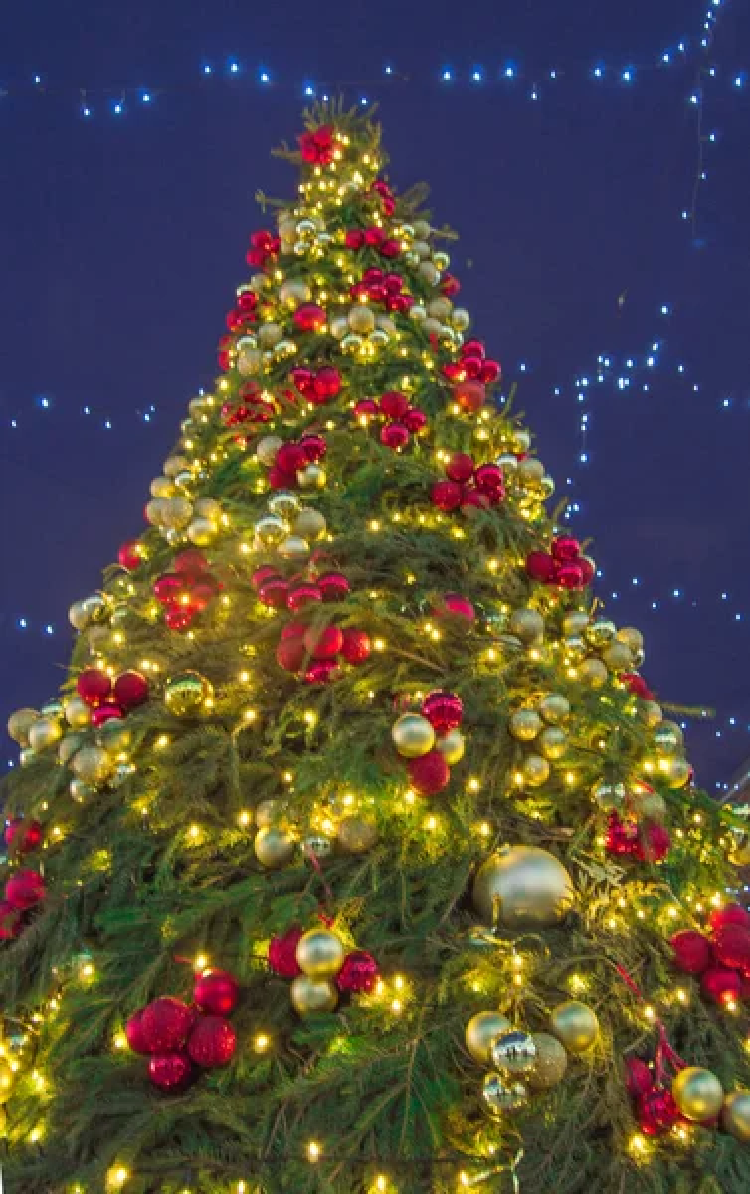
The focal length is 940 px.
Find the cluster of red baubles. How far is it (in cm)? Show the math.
Position in the image: (186, 1031)
Edge pixels: (150, 1065), (237, 986)
Apparent size = √((237 − 150)² + (1065 − 986)²) = 118 px
Physical size ≈ 27.3 cm
Depth = focal length × physical size / apparent size = 940 × 27.3 / 118 = 217.5 cm
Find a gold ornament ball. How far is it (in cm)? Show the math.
Position in the image: (522, 888)
Edge pixels: (474, 888), (573, 890)
Apparent size = √((573 − 474)² + (890 − 888)²) = 99 px
Physical size ≈ 26.3 cm
Depth = focal length × physical size / apparent size = 940 × 26.3 / 99 = 249.7 cm
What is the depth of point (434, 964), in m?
2.348
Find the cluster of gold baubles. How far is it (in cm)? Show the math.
Position in the image: (528, 1051)
Edge pixels: (484, 1079), (597, 1019)
Apparent size = √((597 − 484)² + (1079 − 1019)²) = 128 px
Physical size ≈ 28.2 cm
Depth = focal length × physical size / apparent size = 940 × 28.2 / 128 = 207.1 cm
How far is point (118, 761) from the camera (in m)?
2.920
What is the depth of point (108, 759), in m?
2.904
